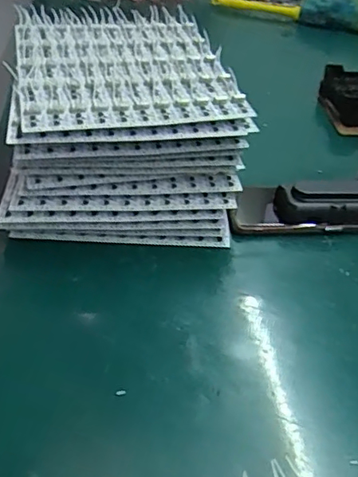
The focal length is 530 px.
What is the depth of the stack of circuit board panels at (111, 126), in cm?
56.4
